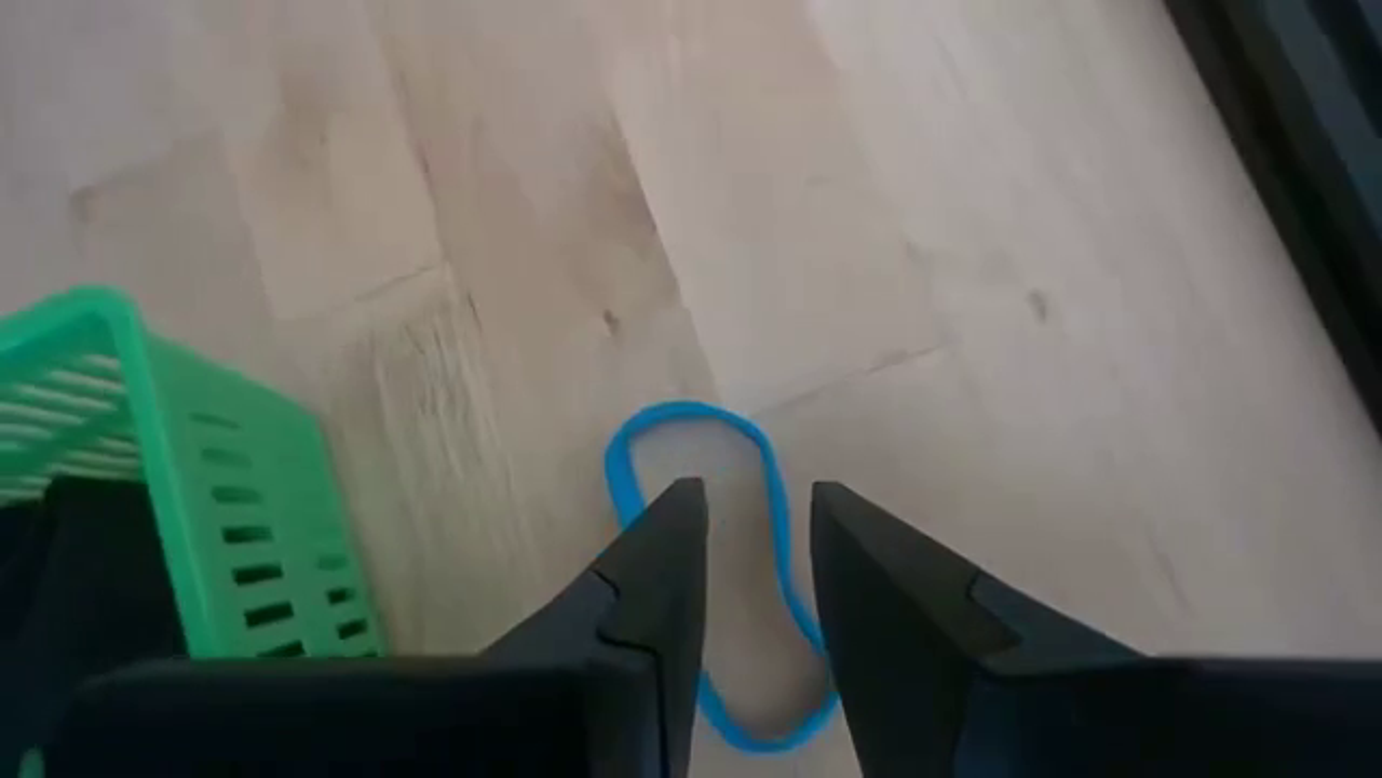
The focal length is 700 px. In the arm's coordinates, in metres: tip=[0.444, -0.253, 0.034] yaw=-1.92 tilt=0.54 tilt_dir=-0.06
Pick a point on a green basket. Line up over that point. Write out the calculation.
Green basket: pixel (78, 424)
Going straight down, the gripper lands at: (774, 511)
Error right in the image ≈ -0.124 m
Error up in the image ≈ 0.016 m
Image right, in the arm's axes = (cos(yaw), sin(yaw)) = (cos(-1.92), sin(-1.92)) = (-0.342, -0.940)
Image up, in the arm's axes = (-sin(yaw), cos(yaw)) = (0.940, -0.342)
Move = error right * image right + error up * image up = -0.124 * (-0.342, -0.940) + 0.016 * (0.940, -0.342) = (0.057, 0.111) m
Goal = tip + move = (0.444, -0.253) + (0.057, 0.111) = (0.501, -0.142) m
Distance to move = sqrt(0.057^2 + 0.111^2) = 0.125 m
Lined up before moving (within 0.02 m)? 0.125 >= 0.02, so no
